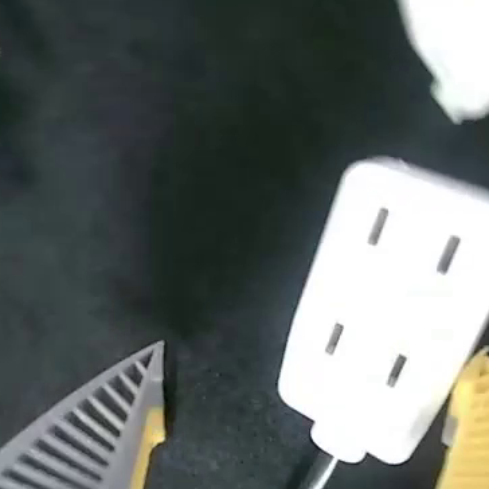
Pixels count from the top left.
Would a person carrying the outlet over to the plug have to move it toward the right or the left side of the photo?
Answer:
right
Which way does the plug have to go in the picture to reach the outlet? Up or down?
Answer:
down
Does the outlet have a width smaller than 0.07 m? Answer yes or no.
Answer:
Yes
